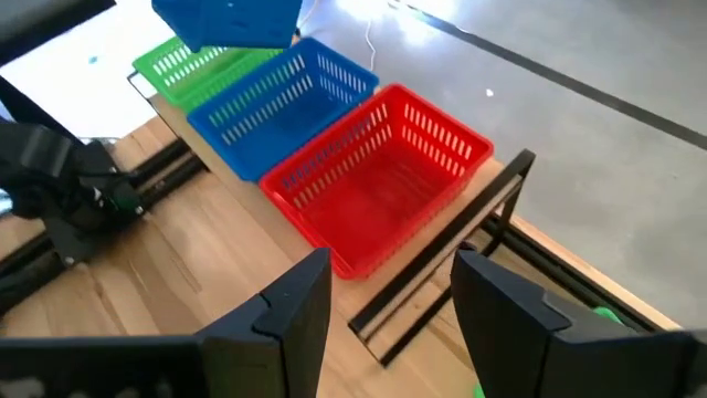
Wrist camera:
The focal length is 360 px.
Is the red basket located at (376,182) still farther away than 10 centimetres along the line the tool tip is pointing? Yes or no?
yes
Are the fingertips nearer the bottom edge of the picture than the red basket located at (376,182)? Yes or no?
yes
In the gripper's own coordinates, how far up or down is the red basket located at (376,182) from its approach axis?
4.9 centimetres down
